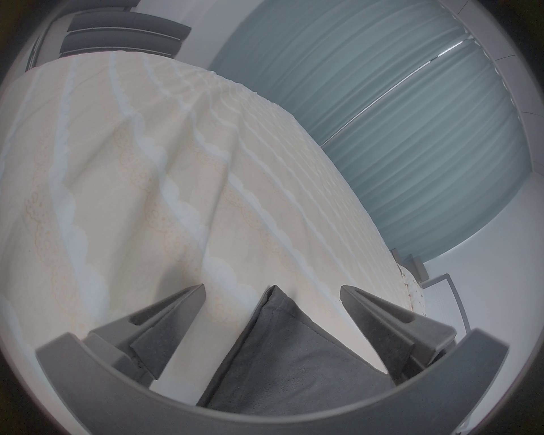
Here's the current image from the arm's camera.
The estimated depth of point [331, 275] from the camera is 19.7 cm.
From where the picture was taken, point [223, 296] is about 9.1 cm away.
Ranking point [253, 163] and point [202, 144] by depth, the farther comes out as point [253, 163].
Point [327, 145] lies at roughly 111.6 cm from the camera.
